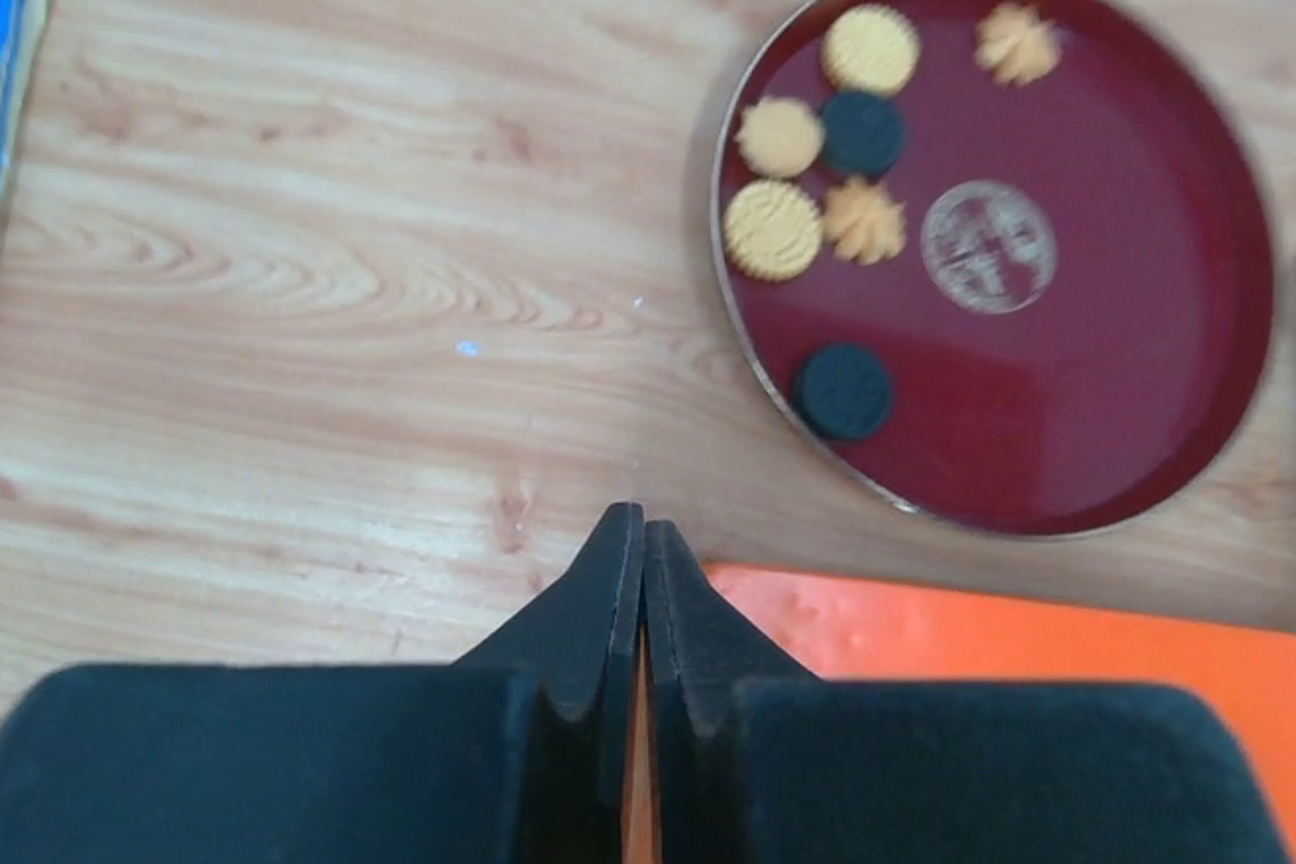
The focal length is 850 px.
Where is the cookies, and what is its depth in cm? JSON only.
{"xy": [772, 228], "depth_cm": 40.6}
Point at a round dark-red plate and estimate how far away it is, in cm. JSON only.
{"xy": [1134, 342], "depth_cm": 43.8}
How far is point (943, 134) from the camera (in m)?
0.441
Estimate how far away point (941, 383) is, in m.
0.417
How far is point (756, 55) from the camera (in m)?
0.409
